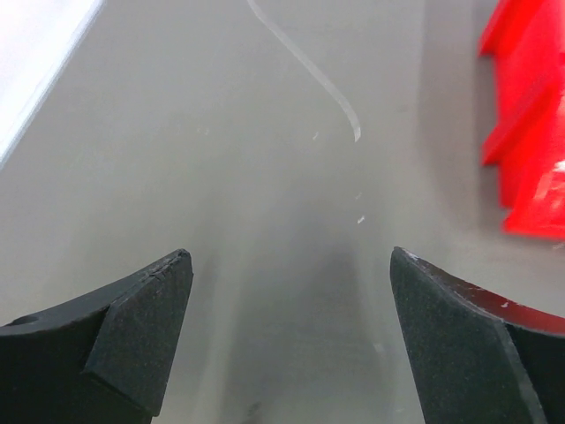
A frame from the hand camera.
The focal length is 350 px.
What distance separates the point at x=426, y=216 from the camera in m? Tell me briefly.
About 0.192 m.

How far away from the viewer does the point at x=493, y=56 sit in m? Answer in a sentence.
That's 0.235 m.

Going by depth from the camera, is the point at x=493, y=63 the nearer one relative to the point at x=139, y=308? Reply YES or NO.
NO

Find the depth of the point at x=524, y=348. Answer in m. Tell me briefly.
Roughly 0.062 m from the viewpoint.

